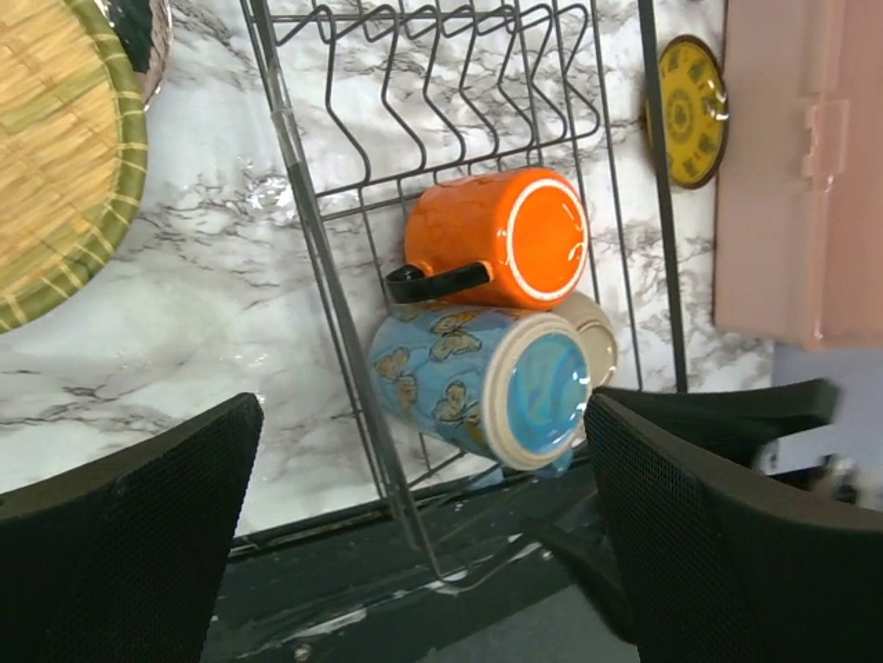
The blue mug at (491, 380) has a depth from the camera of 26 centimetres.
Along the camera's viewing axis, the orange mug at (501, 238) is 29 centimetres out.
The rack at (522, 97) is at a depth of 43 centimetres.
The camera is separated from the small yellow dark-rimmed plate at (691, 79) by 57 centimetres.
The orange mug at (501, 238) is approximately 8 centimetres in width.
